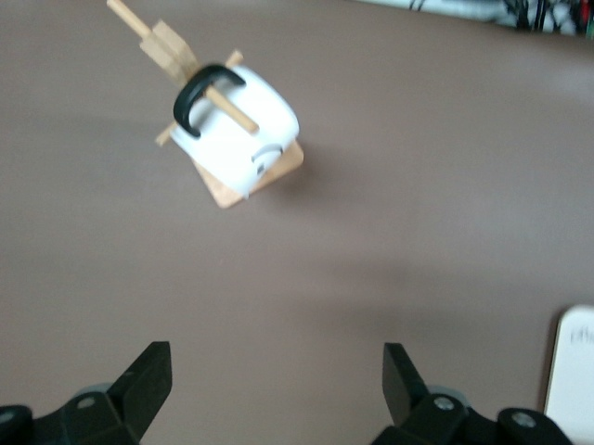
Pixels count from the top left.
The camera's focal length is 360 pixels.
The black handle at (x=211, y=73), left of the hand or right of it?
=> left
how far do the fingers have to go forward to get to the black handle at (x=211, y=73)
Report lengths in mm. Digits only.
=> 123
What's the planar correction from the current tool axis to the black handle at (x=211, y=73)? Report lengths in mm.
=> 57 to the left, 168 up
